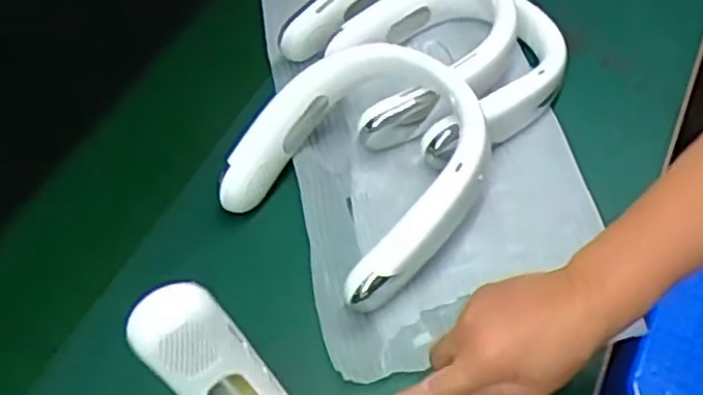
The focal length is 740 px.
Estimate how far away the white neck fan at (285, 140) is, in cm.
63.5
